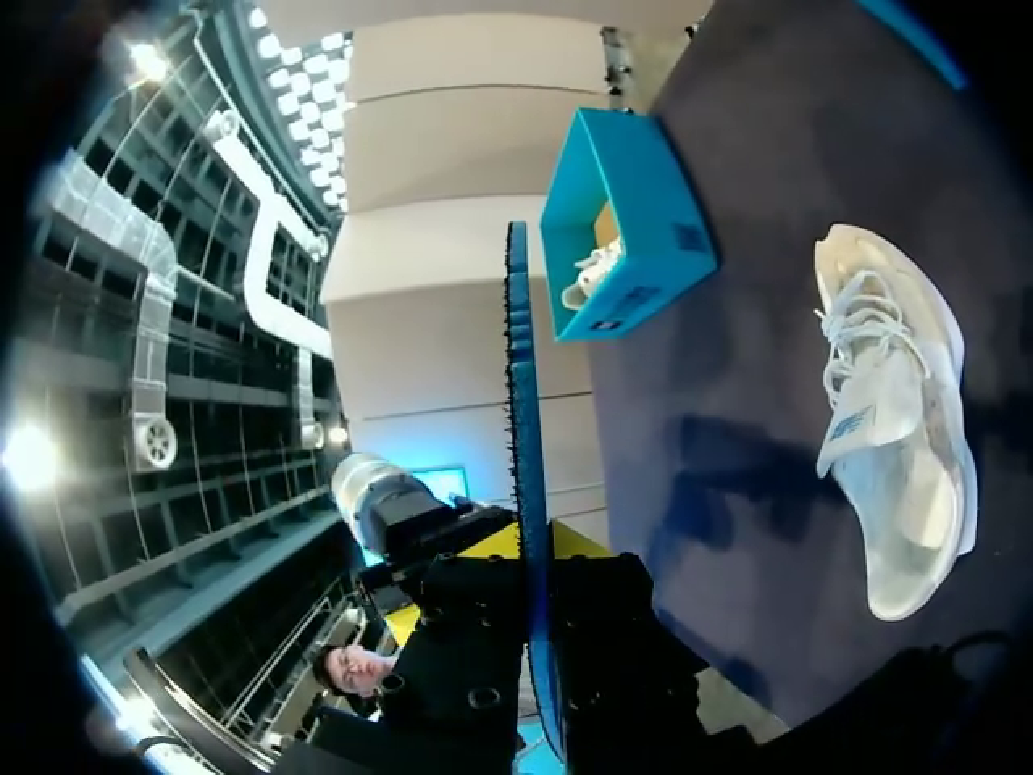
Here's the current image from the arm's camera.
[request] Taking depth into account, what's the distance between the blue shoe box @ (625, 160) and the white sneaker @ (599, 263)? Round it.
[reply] 19 cm.
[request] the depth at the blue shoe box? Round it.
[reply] 37 cm.
